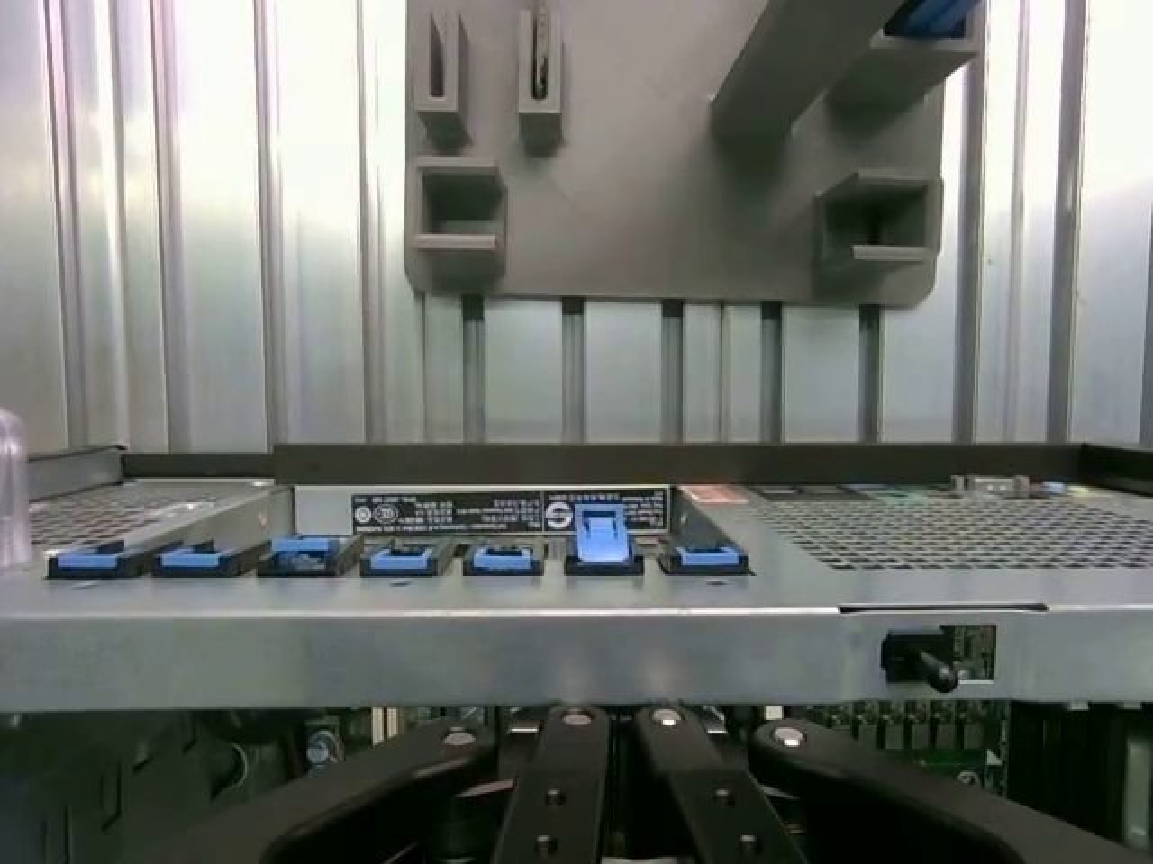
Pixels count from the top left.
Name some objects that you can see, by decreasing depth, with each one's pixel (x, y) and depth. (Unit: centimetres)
- gray plastic tool holder: [789, 152], 27.6 cm
- green circuit board: [962, 740], 27.6 cm
- blue and black latch: [602, 546], 15.0 cm
- blue and black latch: [299, 555], 14.2 cm
- blue and black latch: [483, 558], 14.2 cm
- blue and black latch: [676, 558], 14.2 cm
- blue and black latch: [193, 560], 13.9 cm
- blue and black latch: [112, 560], 13.8 cm
- metal server chassis: [800, 630], 11.9 cm
- black toggle switch: [926, 656], 11.9 cm

